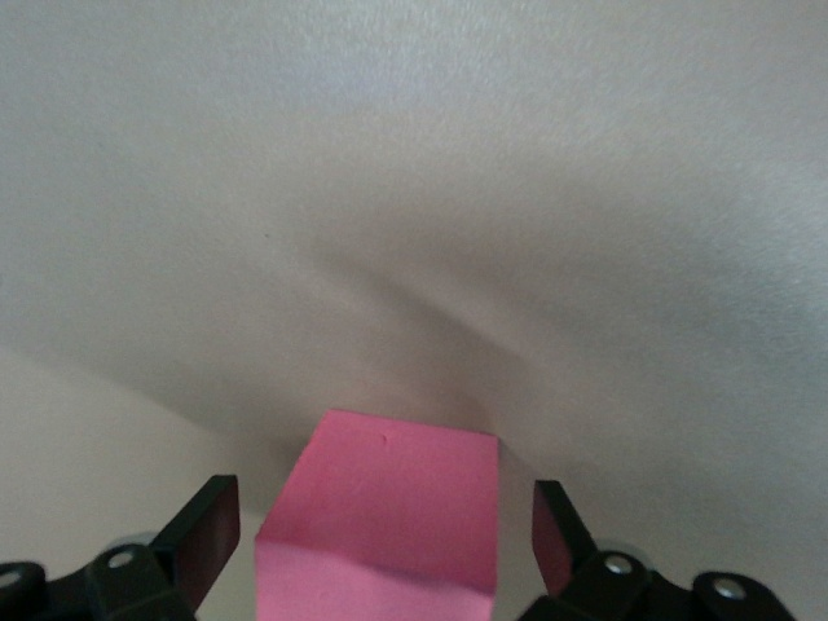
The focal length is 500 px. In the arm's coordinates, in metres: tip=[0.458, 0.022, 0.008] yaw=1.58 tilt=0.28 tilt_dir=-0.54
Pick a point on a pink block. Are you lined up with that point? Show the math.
Pink block: pixel (378, 531)
Going straight down, the gripper lands at: (386, 505)
Offset right in the image ≈ 0.005 m
Offset up in the image ≈ 0.018 m (as if seen from straight overhead; perspective puts the point's pixel below the landing spot)
Image right, in the arm's axes = (cos(yaw), sin(yaw)) = (cos(1.58), sin(1.58)) = (-0.009, 1.000)
Image up, in the arm's axes = (-sin(yaw), cos(yaw)) = (-1.000, -0.009)
Move = offset right × image right + offset up × image up = 0.005 × (-0.009, 1.000) + 0.018 × (-1.000, -0.009) = (-0.018, 0.005) m
Goal = tip + move = (0.458, 0.022) + (-0.018, 0.005) = (0.440, 0.027) m
Distance to move = √((-0.018)² + 0.005²) = 0.019 m
Lined up (within 0.02 m)? 0.019 < 0.02, so yes
